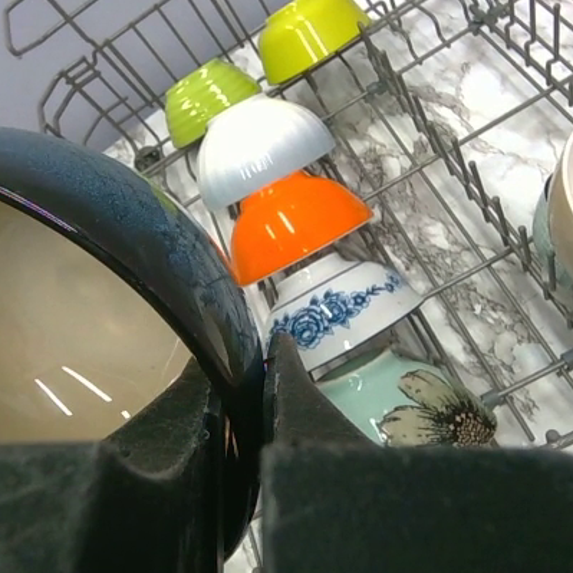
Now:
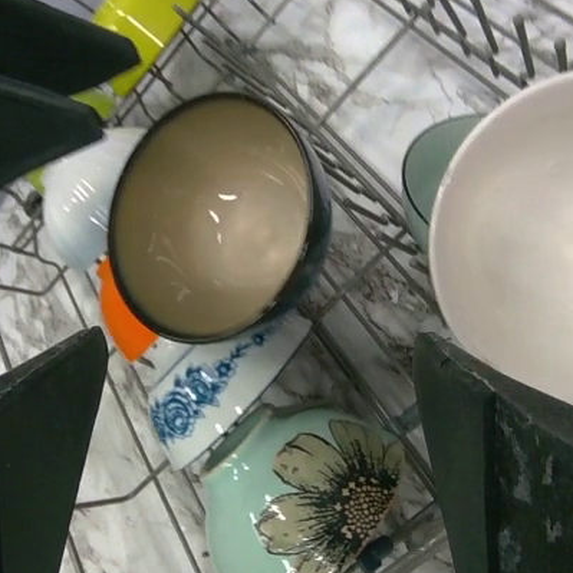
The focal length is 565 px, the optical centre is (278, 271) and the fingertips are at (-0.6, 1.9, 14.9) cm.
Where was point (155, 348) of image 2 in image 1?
[287, 275]
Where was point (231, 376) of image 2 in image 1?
[365, 307]
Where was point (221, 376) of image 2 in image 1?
[356, 305]
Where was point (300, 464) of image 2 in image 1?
[422, 388]
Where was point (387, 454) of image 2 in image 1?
[487, 406]
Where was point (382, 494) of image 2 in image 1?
[485, 430]
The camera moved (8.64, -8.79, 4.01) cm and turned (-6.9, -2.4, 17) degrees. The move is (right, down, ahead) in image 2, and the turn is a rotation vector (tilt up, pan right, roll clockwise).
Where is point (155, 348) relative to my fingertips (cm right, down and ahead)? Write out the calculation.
In image 1: (287, 275)
Lens distortion: small
Corrected for the turn = (287, 275) rotated by (6.9, 2.4, -17) degrees = (301, 201)
Disparity in y = 201 − 348 = -147 px
Pixels from centre = 201 − 271 = -70 px
Depth = (focal length × move down − pixels from centre × move ahead) / disparity = (565 × (-8.79) − (-70) × 4.01) / (-147) = (-4966.35 − (-280.7)) / (-147) = -4685.65 / (-147) = 31.9 cm
Right of the camera = (x − centre x) × depth / focal length = (155 − 278) × 31.9 / 565 = -6.9 cm
Down from the camera = (y − centre y) × depth / focal length = (348 − 271) × 31.9 / 565 = 4.3 cm
From the fingertips = (right, down, depth) − fingertips = (-6.9, 4.3, 31.9) − (-0.6, 1.9, 14.9) = (-6.3, 2.4, 17.0) cm
Between the fingers? no
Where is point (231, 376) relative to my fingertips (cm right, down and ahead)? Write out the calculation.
In image 1: (365, 307)
Lens distortion: small
Corrected for the turn = (365, 307) rotated by (6.9, 2.4, -17) degrees = (386, 209)
Disparity in y = 209 − 376 = -167 px
Pixels from centre = 209 − 271 = -62 px
Depth = (focal length × move down − pixels from centre × move ahead) / disparity = (565 × (-8.79) − (-62) × 4.01) / (-167) = (-4966.35 − (-248.62)) / (-167) = -4717.73 / (-167) = 28.2 cm
Right of the camera = (x − centre x) × depth / focal length = (231 − 278) × 28.2 / 565 = -2.3 cm
Down from the camera = (y − centre y) × depth / focal length = (376 − 271) × 28.2 / 565 = 5.2 cm
From the fingertips = (right, down, depth) − fingertips = (-2.3, 5.2, 28.2) − (-0.6, 1.9, 14.9) = (-1.7, 3.3, 13.3) cm
Between the fingers? no
